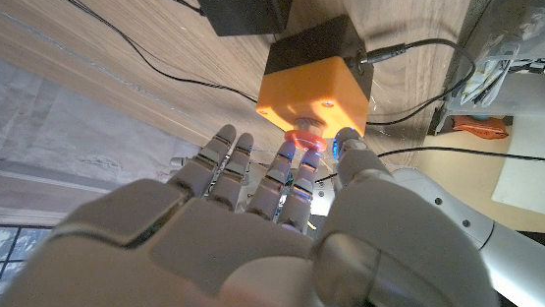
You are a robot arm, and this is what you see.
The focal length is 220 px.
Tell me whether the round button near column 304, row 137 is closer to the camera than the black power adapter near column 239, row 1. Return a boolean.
false
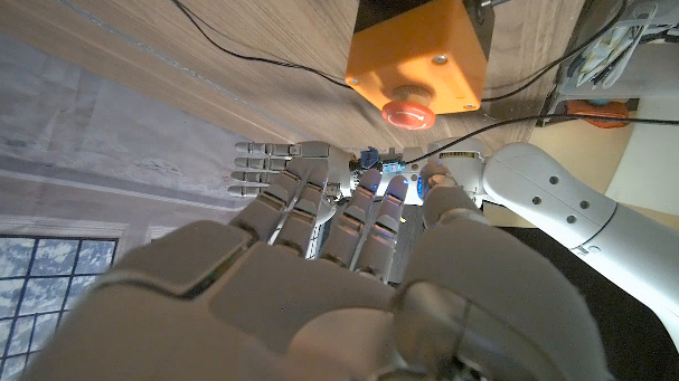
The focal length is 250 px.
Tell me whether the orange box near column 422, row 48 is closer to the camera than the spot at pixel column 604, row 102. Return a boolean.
true
